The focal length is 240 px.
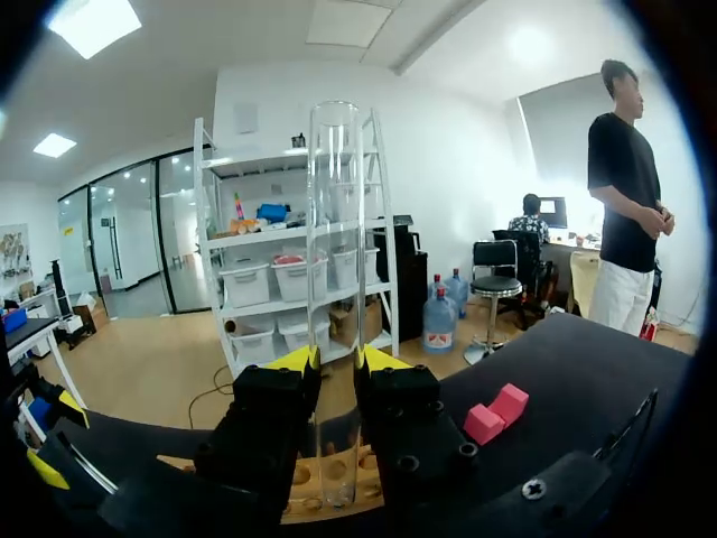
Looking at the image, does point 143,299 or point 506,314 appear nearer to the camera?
point 506,314

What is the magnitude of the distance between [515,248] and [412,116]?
147.5 cm

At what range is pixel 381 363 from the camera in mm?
90

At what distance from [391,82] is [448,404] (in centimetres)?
239.8

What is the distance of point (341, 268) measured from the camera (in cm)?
9.5

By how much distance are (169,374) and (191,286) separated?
5.683 feet

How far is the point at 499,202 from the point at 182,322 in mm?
4143

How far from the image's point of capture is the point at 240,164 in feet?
4.226

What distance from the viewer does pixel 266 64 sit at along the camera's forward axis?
1434 mm

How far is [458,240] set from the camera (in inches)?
85.41

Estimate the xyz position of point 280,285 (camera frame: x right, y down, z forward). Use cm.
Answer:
(-35.6, 14.0, 130.8)

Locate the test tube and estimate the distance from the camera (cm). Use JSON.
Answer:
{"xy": [337, 224], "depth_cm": 9.7}

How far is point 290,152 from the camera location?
4.258 feet

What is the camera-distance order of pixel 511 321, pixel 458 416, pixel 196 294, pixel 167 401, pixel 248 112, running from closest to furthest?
pixel 458 416
pixel 167 401
pixel 248 112
pixel 511 321
pixel 196 294

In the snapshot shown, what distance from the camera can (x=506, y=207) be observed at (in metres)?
2.284

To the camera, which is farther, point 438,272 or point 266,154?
point 438,272

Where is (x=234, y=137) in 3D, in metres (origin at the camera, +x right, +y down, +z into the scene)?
(-0.847, -0.960, 1.526)

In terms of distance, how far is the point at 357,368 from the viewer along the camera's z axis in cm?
9.3
